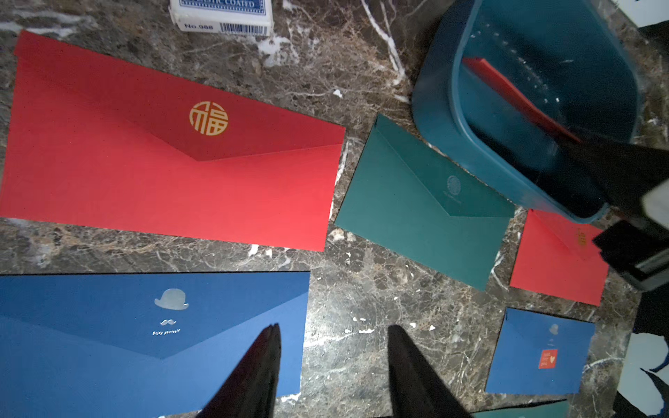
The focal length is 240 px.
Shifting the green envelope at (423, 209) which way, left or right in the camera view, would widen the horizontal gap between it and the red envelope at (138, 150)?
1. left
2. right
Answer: 2
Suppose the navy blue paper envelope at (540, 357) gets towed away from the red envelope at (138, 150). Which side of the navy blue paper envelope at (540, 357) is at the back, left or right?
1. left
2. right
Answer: 1
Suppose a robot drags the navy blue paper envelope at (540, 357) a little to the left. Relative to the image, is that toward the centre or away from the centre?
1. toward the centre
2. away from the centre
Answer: 1
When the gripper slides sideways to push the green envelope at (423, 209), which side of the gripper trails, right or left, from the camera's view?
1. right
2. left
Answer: 2
